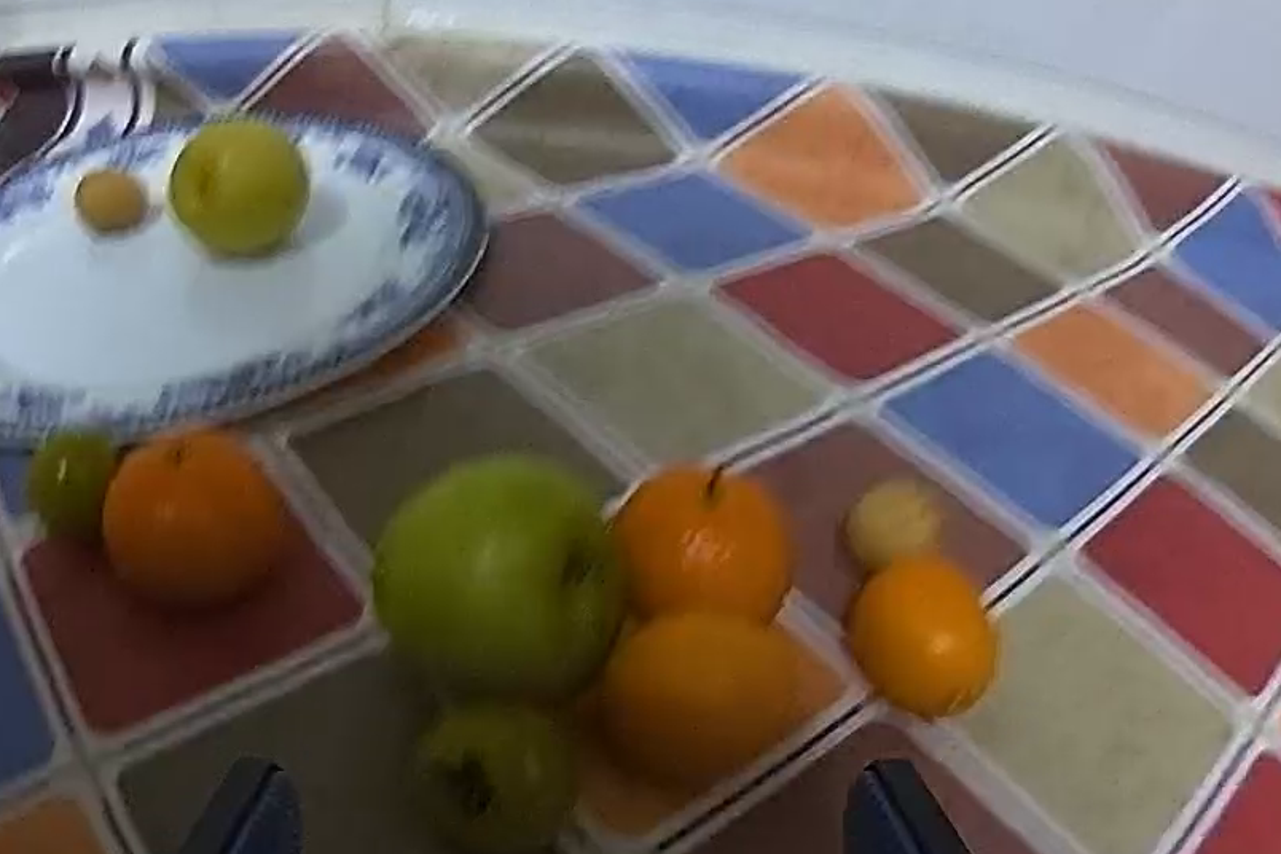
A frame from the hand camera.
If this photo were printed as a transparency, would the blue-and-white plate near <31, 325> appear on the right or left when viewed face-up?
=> Left
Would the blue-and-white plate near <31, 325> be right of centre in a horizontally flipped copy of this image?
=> Yes
